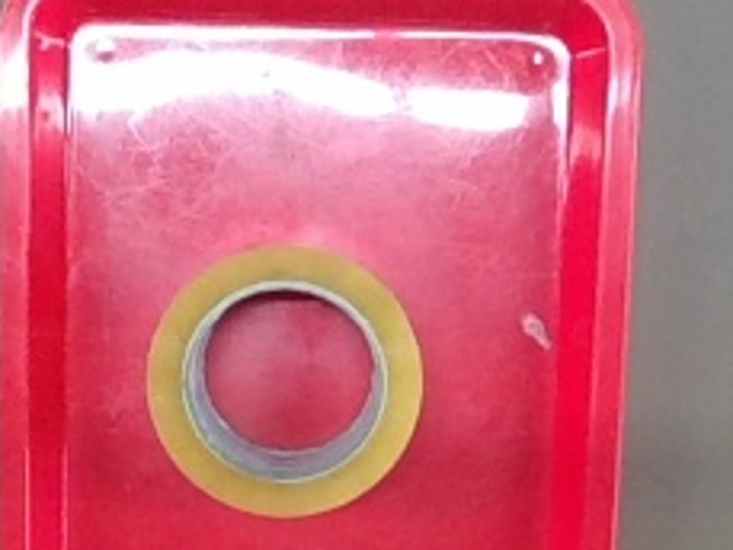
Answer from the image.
Query: Would a sticker reading 'bigger of the pair' be misplaced if it went on the red tray @ [356, 135] rather than the tape?
A. no
B. yes
Result: A
Query: From a fixed spot the same distance from both, which of the red tray @ [356, 135] or the tape would need less zoom to fill the frame?
A. the red tray
B. the tape
Result: A
